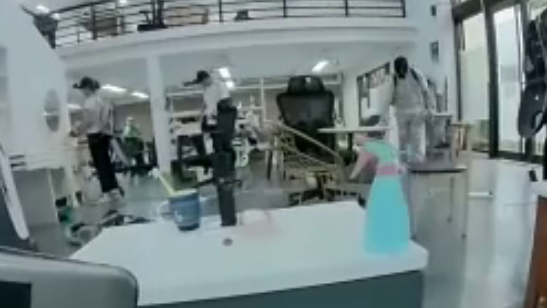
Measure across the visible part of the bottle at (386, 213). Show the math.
True size ≈ 18.8 cm
Opposite edges: (386, 142), (386, 253)
Apparent size = 253 - 142 = 111 px
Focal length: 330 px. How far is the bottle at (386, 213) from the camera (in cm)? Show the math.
Distance from the camera = focal length × true size / apparent size = 330 × 18.8 / 111 = 55.9 cm
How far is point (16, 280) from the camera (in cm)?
8.3
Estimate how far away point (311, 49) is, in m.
6.339
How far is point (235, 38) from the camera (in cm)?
589.7
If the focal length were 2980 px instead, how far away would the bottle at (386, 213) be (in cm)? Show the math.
Distance from the camera = focal length × true size / apparent size = 2980 × 18.8 / 111 = 504.7 cm
